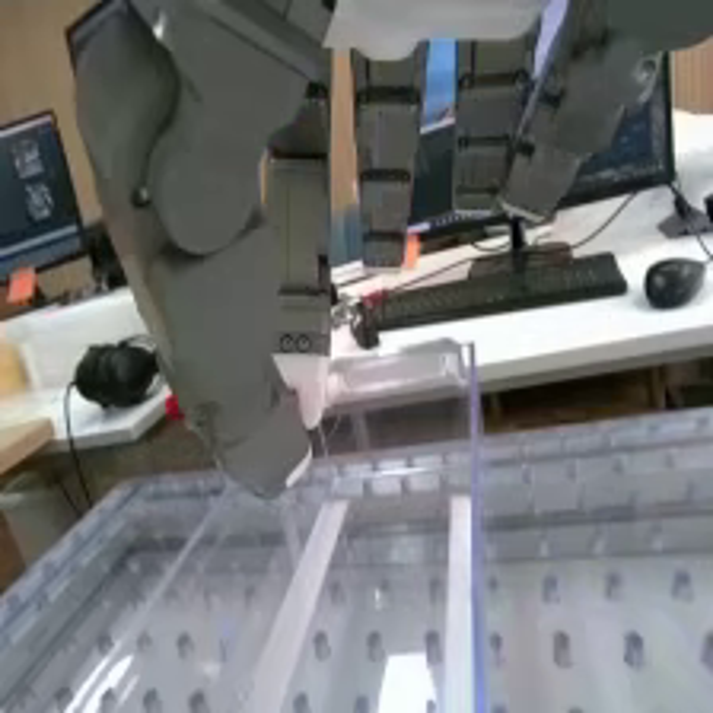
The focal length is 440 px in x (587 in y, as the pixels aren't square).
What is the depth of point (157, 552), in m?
0.29
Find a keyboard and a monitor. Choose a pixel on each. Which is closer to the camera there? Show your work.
Keyboard: pixel (596, 275), depth ≈ 67.6 cm
Monitor: pixel (39, 221), depth ≈ 118.6 cm
Depths: 67.6 < 118.6
Answer: keyboard
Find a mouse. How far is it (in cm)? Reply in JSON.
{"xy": [670, 284], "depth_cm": 54.9}
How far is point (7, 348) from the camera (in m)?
1.01
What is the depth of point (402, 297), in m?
0.87
